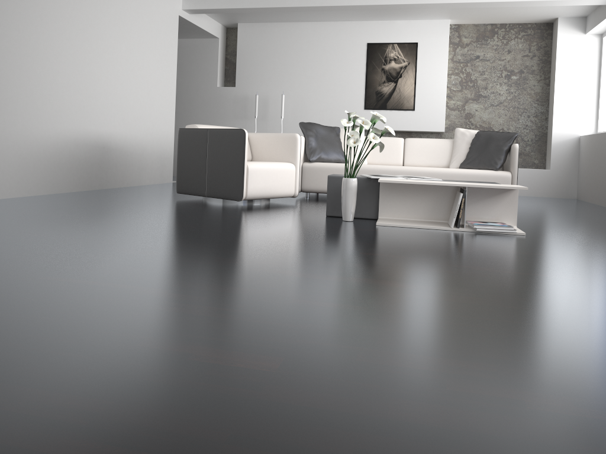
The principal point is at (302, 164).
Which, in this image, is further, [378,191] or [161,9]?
[161,9]

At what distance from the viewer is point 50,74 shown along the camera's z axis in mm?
4710

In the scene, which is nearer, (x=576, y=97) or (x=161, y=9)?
(x=161, y=9)

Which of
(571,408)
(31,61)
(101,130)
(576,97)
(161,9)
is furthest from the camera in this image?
(576,97)

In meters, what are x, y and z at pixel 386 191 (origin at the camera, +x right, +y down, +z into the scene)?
(0.61, 0.20, 3.85)

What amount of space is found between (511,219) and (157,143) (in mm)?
4482

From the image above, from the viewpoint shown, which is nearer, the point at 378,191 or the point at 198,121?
the point at 378,191

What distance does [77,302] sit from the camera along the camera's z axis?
1563 mm

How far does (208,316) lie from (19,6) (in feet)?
12.9

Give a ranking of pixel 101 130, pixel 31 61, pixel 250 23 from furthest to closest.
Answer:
pixel 250 23
pixel 101 130
pixel 31 61

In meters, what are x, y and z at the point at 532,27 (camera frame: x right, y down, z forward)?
(3.32, -1.99, 7.55)

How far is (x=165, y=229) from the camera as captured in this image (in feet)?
9.91

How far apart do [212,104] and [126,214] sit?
16.5 feet

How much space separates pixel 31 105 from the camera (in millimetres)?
4505

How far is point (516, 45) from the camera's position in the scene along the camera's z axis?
7.60m

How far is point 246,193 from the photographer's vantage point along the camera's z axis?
4.40 meters

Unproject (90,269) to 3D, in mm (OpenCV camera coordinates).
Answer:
(-812, 400, 1990)

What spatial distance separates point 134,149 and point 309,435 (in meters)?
5.63

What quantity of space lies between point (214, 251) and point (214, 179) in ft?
7.09

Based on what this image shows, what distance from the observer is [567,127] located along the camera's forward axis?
23.6 feet

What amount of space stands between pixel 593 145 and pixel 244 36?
205 inches

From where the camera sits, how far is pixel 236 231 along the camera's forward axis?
3.06 metres

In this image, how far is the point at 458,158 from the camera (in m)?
5.71
